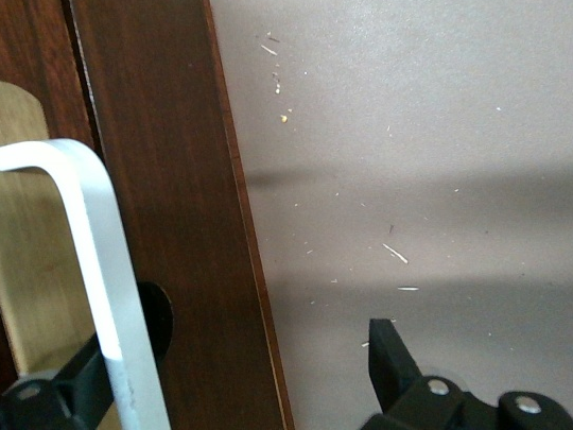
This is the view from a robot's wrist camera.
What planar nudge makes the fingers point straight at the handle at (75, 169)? left: 4.6 cm / up: 6.9 cm
